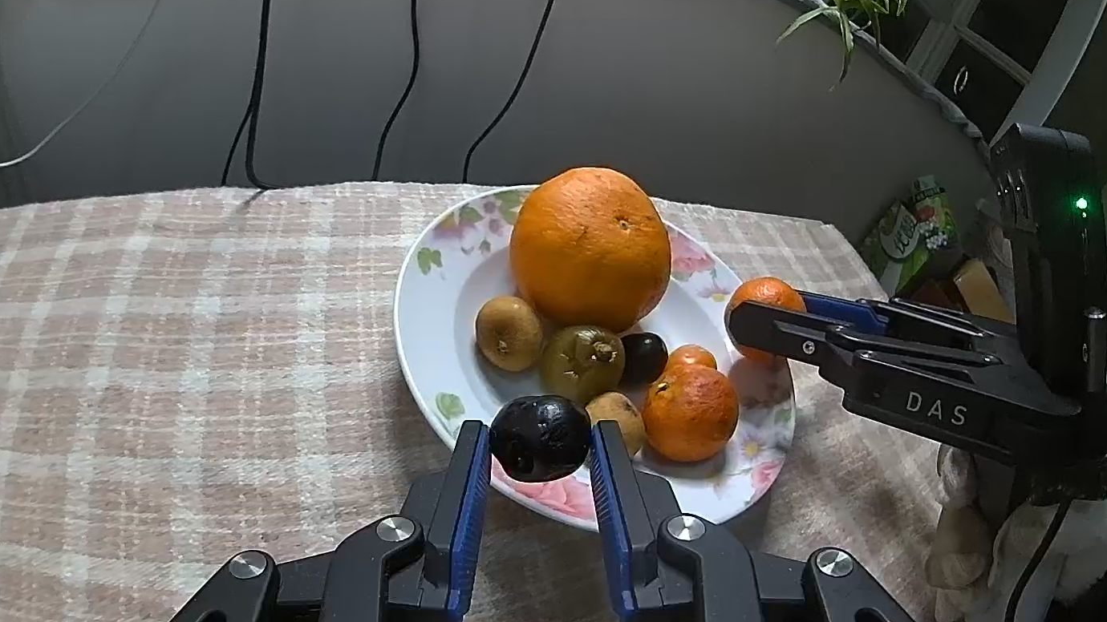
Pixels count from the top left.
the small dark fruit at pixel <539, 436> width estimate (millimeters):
23
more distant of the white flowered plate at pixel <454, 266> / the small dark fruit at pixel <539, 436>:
white flowered plate
